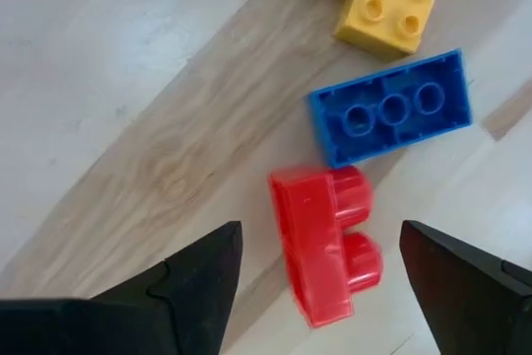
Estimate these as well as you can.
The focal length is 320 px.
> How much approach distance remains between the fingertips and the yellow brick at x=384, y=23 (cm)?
4.2 cm
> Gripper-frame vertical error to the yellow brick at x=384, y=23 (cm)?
7.1 cm up
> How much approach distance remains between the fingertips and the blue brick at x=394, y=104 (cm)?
4.0 cm
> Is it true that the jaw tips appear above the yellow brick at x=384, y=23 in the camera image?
no
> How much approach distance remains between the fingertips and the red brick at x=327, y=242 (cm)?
1.4 cm
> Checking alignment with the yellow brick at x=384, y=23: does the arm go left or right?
right
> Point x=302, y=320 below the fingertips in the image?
yes
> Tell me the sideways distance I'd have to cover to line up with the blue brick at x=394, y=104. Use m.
0.030 m to the right
